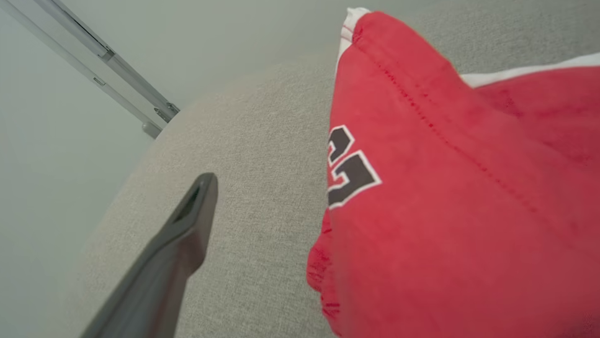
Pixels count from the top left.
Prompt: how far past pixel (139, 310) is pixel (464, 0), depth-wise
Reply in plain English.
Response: The depth gap between pixel (139, 310) and the farther pixel (464, 0) is 0.227 m.

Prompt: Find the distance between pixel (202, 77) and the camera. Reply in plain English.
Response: Along the camera's viewing axis, pixel (202, 77) is 0.950 m out.

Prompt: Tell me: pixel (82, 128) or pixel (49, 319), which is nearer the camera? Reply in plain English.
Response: The nearer to the camera, of pixel (82, 128) and pixel (49, 319), is pixel (49, 319).

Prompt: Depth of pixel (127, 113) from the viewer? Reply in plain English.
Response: From the lens, pixel (127, 113) is about 1.028 m away.

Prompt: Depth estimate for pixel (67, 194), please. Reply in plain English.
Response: In this image, the depth of pixel (67, 194) is roughly 0.885 m.

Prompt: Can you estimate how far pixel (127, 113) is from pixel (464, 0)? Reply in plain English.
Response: The 3D distance between pixel (464, 0) and pixel (127, 113) comes to 1.067 m.

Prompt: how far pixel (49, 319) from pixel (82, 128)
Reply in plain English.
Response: Measured point to point, pixel (49, 319) and pixel (82, 128) are 0.747 m apart.

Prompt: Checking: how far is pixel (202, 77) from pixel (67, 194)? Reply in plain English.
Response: distance from pixel (202, 77) to pixel (67, 194) is roughly 0.565 m

